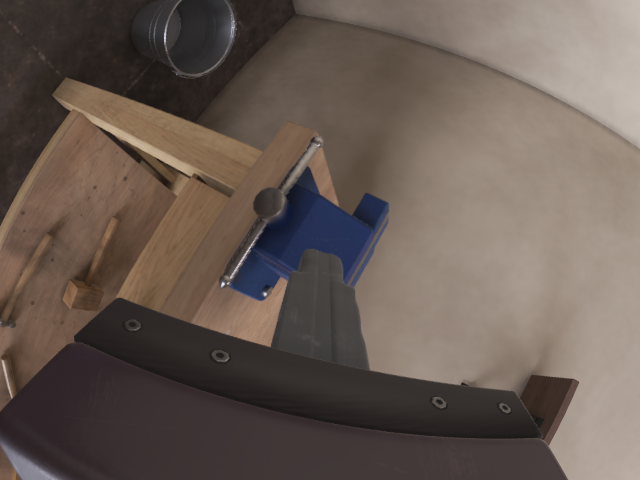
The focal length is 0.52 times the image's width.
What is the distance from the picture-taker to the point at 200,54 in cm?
94.8

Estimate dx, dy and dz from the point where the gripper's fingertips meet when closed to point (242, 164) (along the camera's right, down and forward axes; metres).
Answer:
(-0.108, -0.124, 0.269)

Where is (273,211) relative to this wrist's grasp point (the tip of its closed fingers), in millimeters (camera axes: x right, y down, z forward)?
(-37, -41, 89)

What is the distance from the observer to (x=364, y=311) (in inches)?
36.37

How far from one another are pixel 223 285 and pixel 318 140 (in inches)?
6.10

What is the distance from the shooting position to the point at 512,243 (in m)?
0.905

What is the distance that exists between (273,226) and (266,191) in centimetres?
3.2

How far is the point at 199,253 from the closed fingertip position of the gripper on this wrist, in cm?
23.0

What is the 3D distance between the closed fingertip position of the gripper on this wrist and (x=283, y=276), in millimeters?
231

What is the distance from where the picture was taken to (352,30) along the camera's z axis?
4.338ft

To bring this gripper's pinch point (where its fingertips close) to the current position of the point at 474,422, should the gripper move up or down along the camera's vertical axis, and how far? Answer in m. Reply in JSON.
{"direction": "down", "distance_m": 0.024}

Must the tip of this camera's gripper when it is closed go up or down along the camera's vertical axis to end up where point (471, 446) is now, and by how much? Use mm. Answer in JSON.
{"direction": "down", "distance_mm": 25}

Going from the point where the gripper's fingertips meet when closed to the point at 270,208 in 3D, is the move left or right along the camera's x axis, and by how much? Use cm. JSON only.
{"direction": "left", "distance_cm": 4.0}

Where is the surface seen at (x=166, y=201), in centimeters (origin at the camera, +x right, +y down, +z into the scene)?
(-52.1, -13.1, 104.5)

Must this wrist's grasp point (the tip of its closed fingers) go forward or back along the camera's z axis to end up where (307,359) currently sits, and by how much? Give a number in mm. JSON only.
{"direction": "back", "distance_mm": 113}

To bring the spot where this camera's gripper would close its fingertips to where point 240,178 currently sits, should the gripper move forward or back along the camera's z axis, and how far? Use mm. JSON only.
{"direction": "forward", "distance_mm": 262}

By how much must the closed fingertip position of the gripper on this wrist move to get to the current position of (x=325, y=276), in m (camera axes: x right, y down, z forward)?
(0.004, -0.001, -0.035)

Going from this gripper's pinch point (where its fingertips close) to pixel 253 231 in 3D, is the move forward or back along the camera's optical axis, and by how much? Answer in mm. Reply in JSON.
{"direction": "forward", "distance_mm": 94}

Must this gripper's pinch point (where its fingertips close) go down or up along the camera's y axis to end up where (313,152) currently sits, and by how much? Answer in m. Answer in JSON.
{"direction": "up", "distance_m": 0.098}

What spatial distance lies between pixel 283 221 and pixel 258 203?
0.089 ft
